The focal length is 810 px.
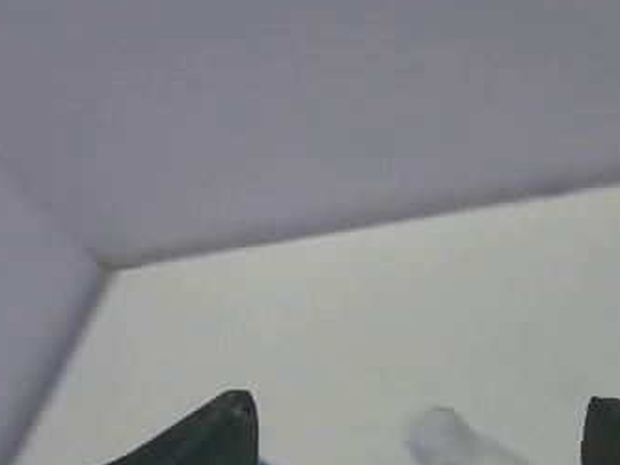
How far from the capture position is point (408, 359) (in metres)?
0.692

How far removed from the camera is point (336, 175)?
792 mm

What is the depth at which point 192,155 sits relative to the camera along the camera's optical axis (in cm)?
83.6

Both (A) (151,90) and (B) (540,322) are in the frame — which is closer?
(B) (540,322)

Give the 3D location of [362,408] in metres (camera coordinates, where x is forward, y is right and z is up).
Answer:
(0.682, 0.045, -0.150)

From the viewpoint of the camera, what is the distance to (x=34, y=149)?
0.908 m

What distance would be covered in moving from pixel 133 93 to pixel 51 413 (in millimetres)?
363

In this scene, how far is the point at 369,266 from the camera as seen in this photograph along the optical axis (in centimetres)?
80.8

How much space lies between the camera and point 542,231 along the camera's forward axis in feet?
2.331

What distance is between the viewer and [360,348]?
73.5 cm

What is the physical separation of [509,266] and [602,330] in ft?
0.400

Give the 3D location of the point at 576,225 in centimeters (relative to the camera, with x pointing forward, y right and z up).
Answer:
(69.4, 23.6, 0.6)

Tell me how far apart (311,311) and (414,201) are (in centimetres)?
14.9

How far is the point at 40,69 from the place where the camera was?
2.662 ft

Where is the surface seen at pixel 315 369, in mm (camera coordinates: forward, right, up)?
(747, 7, -127)

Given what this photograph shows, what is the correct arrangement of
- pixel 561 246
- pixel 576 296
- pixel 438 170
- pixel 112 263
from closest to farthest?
pixel 576 296
pixel 561 246
pixel 438 170
pixel 112 263

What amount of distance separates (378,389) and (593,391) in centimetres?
19.0

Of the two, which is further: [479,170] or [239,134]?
[239,134]

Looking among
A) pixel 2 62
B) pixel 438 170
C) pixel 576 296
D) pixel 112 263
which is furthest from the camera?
pixel 112 263

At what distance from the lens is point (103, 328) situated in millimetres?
979

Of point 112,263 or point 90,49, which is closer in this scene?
point 90,49

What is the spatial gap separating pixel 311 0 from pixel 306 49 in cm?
4.8

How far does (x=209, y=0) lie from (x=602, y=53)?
31.4 cm
